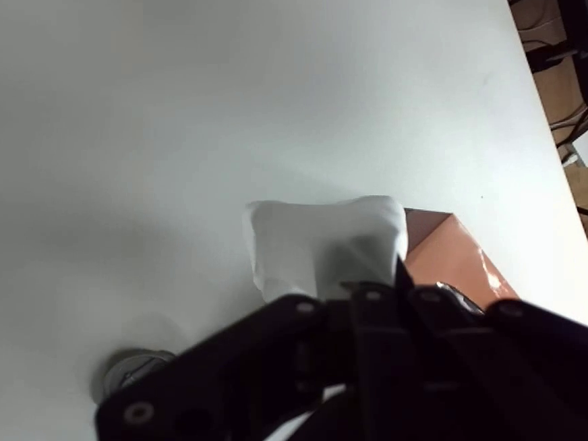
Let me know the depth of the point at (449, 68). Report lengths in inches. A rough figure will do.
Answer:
23
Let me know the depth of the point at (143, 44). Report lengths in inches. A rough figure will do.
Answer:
21
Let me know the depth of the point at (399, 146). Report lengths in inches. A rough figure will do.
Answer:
23
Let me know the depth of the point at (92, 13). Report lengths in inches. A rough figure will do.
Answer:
20
